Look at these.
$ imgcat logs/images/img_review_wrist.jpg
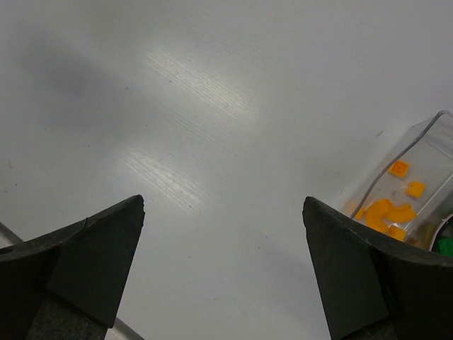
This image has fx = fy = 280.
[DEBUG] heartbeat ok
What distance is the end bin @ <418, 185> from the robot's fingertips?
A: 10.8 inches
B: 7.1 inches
A: 10.8 inches
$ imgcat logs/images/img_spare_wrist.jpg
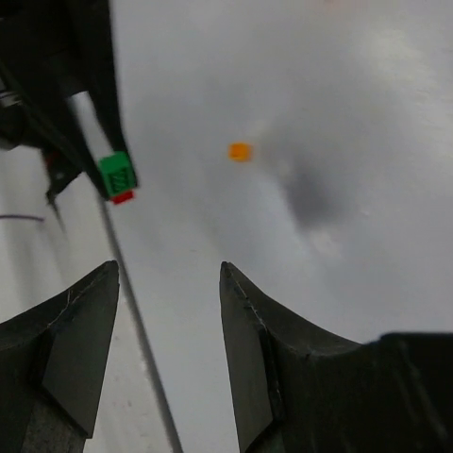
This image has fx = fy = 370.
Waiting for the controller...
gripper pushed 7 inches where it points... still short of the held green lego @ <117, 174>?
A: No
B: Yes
A: No
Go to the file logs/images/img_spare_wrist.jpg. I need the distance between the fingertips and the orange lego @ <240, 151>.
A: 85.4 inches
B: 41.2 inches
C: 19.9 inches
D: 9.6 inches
D: 9.6 inches
